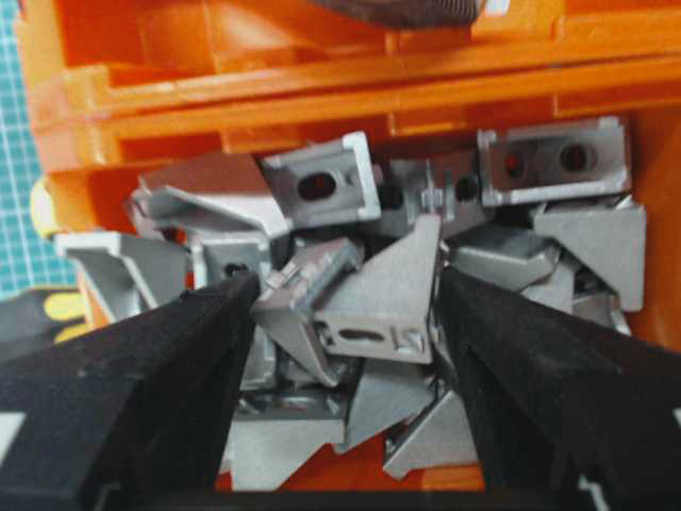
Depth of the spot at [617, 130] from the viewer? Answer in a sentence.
Relative to the camera, the spot at [617, 130] sits at a depth of 18 centimetres.
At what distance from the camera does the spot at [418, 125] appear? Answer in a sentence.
In this image, the depth of the spot at [418, 125] is roughly 15 centimetres.
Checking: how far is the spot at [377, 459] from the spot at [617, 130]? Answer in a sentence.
The segment joining the spot at [377, 459] and the spot at [617, 130] has a length of 11 centimetres.
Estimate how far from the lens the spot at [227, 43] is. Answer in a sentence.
The depth of the spot at [227, 43] is 22 centimetres.
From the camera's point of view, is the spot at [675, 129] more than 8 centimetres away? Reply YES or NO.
YES
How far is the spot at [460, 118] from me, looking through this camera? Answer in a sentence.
Measured from the camera, the spot at [460, 118] is 15 centimetres away.
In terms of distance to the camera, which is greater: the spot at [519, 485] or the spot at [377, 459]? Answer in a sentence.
From the camera's viewpoint, the farther of the spot at [519, 485] and the spot at [377, 459] is the spot at [377, 459].
